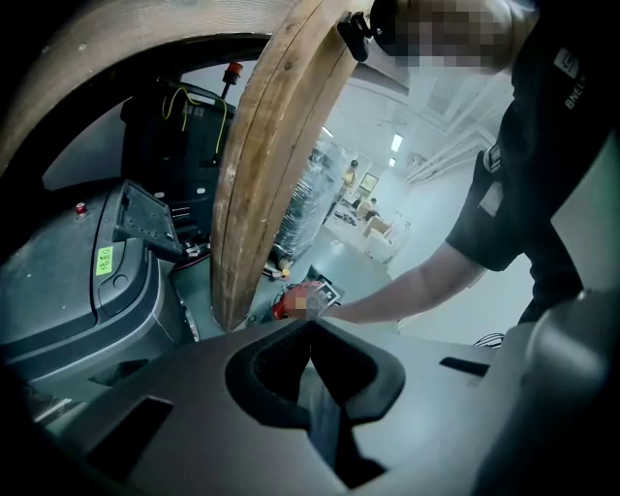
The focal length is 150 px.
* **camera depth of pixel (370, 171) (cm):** 404.3
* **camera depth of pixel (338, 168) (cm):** 86.6
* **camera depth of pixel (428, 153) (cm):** 236.0
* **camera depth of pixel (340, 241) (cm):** 280.6
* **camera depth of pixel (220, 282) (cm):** 51.0
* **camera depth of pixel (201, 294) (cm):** 80.9
